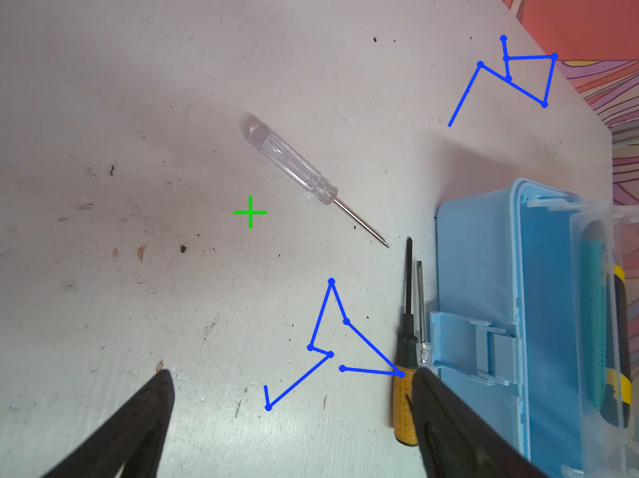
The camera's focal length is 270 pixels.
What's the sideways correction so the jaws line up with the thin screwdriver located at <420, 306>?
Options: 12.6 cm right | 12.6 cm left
12.6 cm right
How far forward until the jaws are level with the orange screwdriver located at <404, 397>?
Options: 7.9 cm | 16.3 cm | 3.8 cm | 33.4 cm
7.9 cm
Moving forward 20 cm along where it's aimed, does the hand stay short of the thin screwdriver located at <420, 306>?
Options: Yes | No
No
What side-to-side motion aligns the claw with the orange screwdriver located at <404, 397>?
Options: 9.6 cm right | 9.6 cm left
9.6 cm right
